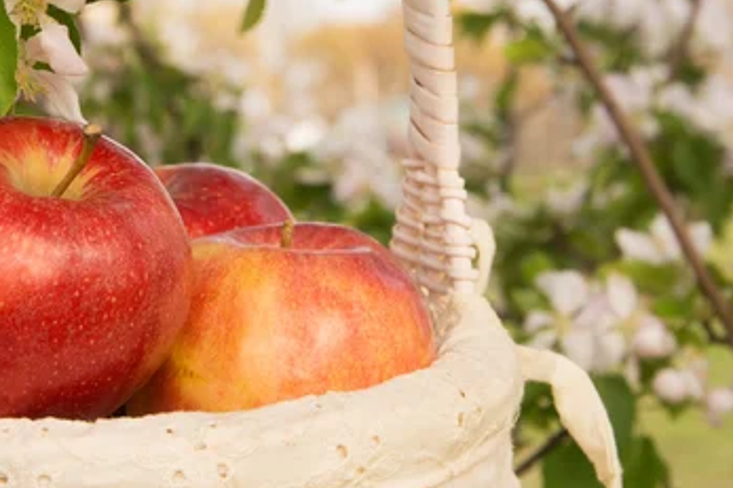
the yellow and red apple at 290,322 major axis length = 8.4 cm
